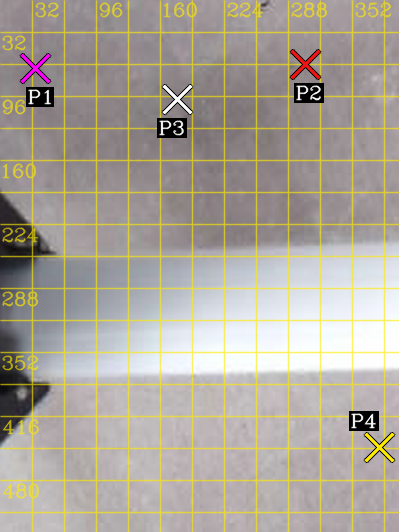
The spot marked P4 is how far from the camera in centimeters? Around 38.8 centimeters.
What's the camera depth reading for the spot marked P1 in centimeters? Around 33.3 centimeters.
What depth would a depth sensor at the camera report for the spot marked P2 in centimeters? Around 37.1 centimeters.
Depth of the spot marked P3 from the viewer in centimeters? Around 35.2 centimeters.
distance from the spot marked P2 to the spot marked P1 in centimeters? Around 11.8 centimeters.
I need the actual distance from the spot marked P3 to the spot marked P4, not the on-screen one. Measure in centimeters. Around 18.5 centimeters.
